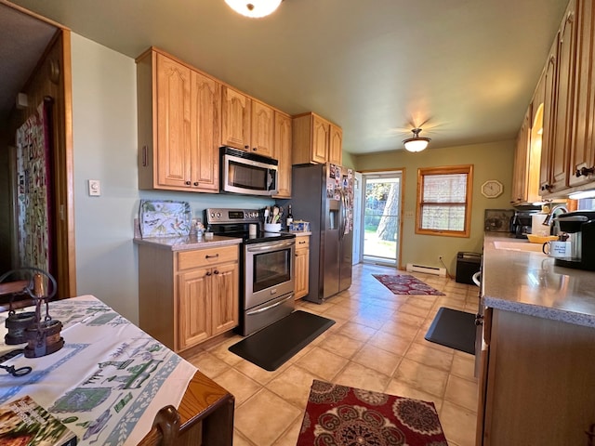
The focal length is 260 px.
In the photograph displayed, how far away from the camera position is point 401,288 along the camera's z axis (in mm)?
4043

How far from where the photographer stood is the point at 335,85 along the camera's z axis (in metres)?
2.57

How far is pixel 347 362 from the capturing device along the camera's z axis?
82.4 inches

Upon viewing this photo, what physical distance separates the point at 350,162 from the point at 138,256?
4414mm

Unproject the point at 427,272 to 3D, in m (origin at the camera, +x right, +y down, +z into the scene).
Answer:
(2.48, 0.95, 4.98)

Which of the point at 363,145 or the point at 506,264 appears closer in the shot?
the point at 506,264

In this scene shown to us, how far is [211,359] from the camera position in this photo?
2.12 meters

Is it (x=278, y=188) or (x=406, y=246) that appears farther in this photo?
(x=406, y=246)

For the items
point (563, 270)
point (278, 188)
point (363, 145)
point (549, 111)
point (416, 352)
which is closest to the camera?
point (563, 270)

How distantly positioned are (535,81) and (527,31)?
89 centimetres

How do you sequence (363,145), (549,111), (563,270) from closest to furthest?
(563,270) < (549,111) < (363,145)

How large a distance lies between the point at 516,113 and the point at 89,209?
14.9ft

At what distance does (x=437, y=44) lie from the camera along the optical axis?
74.5 inches

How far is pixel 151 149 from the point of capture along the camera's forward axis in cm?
211

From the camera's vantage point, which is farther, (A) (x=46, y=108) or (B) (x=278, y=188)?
(B) (x=278, y=188)

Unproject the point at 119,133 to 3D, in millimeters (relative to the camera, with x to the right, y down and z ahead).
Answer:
(-1473, -742, 2160)

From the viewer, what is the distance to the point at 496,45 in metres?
1.87

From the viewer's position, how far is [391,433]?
1.44m

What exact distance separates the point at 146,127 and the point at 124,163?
36cm

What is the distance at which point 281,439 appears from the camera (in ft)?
4.58

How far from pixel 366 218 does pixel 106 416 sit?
5708mm

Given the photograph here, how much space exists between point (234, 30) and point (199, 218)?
172 cm

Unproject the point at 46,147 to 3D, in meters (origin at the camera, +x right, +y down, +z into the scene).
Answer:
(-1.96, -0.59, 2.04)
